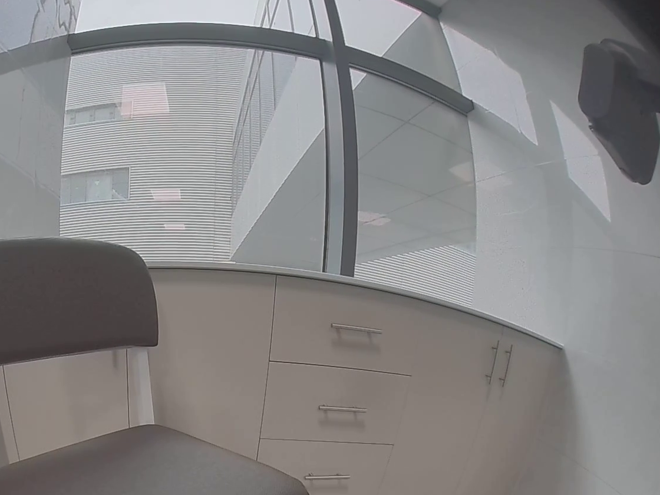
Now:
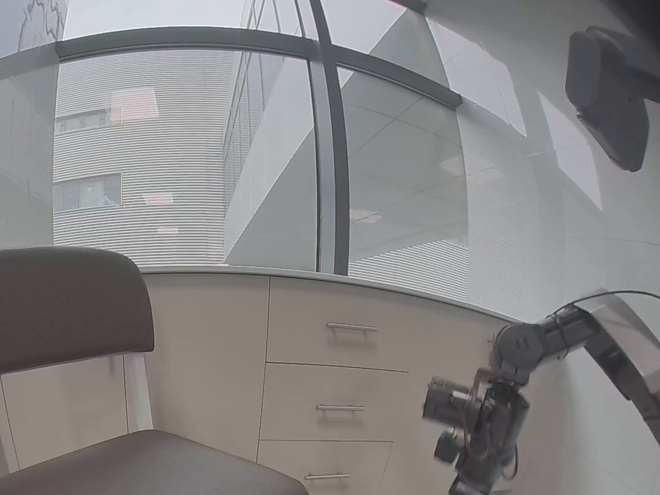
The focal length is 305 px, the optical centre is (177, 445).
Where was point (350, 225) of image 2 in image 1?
[358, 227]
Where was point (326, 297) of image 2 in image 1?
[332, 298]
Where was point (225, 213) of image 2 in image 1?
[232, 211]
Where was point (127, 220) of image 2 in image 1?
[134, 215]
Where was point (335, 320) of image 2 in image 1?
[340, 321]
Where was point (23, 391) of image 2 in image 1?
[25, 383]
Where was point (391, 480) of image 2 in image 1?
[391, 483]
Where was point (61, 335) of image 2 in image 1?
[65, 327]
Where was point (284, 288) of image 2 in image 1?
[290, 287]
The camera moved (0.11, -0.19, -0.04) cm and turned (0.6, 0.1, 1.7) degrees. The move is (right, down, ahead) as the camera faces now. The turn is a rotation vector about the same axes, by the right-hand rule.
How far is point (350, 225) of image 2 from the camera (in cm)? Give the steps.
Match in image 1: (358, 227)
Lens distortion: too large to triangulate
Depth ~ 96.5 cm
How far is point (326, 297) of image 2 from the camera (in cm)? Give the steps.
Match in image 1: (332, 298)
Lens distortion: too large to triangulate
Depth ~ 69.2 cm
